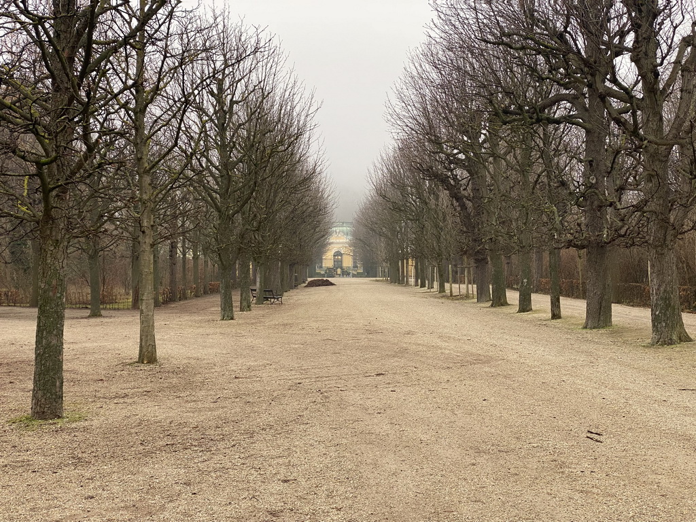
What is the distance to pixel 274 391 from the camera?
8375mm

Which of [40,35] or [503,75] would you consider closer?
[40,35]

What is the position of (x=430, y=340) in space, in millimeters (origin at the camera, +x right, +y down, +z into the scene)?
(1845, 1769, 14172)

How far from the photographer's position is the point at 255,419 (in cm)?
676

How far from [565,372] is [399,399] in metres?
3.37

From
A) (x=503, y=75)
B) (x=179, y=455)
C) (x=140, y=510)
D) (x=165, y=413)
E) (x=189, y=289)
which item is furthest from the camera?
(x=189, y=289)

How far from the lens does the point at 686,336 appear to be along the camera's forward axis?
1261 centimetres

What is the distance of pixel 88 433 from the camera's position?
246 inches

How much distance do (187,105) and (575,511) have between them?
22.0ft

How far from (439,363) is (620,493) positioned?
6246 millimetres

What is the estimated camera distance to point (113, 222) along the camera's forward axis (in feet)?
29.0

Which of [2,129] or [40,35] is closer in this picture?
[40,35]

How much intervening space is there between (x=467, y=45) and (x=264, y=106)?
35.0 ft

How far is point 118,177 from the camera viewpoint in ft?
62.5

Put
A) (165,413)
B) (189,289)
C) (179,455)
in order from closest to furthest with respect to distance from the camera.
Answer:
(179,455), (165,413), (189,289)

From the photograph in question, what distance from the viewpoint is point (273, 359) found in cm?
1151

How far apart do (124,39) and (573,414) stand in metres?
6.25

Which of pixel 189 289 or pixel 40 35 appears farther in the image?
pixel 189 289

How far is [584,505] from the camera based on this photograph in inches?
164

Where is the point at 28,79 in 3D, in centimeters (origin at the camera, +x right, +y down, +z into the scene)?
(-388, -220, 772)

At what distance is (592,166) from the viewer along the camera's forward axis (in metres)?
16.0

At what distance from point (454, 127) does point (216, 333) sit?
391 inches

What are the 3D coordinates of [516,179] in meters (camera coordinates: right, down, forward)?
(7.12, -3.42, 26.75)
